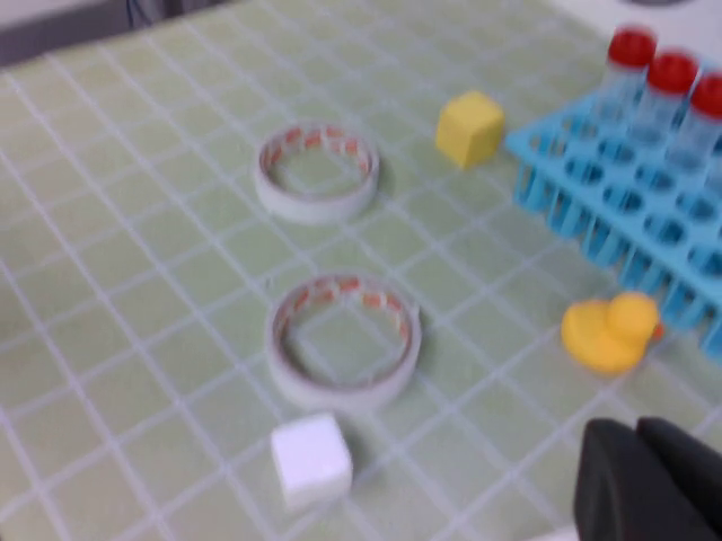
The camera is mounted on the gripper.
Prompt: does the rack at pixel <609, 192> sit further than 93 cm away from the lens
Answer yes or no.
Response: No.

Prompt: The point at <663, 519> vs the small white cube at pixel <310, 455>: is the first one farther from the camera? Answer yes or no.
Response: No.

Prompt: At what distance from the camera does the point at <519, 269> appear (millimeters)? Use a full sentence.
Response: Along the camera's viewing axis, the point at <519, 269> is 494 mm out.

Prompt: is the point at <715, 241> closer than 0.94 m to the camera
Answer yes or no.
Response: Yes.

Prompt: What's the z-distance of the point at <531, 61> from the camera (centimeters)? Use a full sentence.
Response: In camera coordinates, the point at <531, 61> has a depth of 68 cm.

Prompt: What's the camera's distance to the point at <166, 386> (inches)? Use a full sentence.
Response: The depth of the point at <166, 386> is 16 in.

